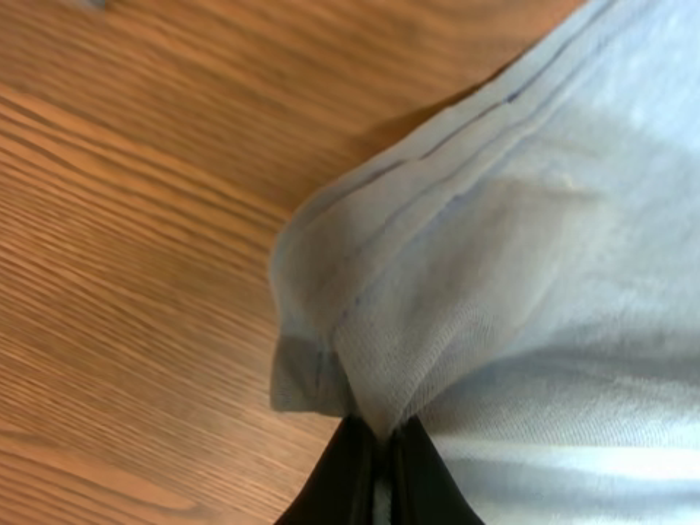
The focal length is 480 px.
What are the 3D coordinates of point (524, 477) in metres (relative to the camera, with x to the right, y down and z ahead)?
(0.077, 0.095, 0.202)

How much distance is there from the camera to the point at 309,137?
0.198 meters

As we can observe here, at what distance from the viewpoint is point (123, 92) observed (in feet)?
0.672

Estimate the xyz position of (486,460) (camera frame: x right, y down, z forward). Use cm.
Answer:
(6.0, 8.6, 20.2)

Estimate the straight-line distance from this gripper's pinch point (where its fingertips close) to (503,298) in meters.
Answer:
0.117

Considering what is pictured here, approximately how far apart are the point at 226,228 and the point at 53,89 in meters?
0.092

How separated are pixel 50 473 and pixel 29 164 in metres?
0.159

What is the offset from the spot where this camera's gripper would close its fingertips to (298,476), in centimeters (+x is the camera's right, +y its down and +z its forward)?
(-3.2, 7.2, 14.2)

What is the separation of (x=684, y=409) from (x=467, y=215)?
0.125m

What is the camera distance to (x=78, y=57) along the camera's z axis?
20.4 centimetres

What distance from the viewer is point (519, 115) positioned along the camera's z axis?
0.183 m

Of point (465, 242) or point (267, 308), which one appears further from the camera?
point (267, 308)

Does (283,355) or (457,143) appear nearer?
(457,143)

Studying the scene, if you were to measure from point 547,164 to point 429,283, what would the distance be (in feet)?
0.224

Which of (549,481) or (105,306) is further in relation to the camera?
(105,306)

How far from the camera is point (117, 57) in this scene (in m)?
0.202

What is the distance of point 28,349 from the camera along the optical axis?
24.1 centimetres

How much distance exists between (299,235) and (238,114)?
0.183ft

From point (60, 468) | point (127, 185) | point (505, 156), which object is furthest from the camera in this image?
point (60, 468)

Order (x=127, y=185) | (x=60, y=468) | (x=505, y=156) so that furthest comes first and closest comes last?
(x=60, y=468) > (x=127, y=185) > (x=505, y=156)

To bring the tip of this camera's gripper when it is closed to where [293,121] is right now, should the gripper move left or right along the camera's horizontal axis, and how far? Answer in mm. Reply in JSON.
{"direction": "left", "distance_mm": 29}

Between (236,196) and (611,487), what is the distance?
0.209 meters

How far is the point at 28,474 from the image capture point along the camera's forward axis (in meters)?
0.260

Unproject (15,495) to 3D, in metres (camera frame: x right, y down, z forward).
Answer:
(-0.178, 0.124, 0.265)

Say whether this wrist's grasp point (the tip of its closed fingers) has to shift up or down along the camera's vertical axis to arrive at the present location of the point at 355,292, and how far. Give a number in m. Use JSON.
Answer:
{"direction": "up", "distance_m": 0.021}

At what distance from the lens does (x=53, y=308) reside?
234mm

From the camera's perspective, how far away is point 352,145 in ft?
0.642
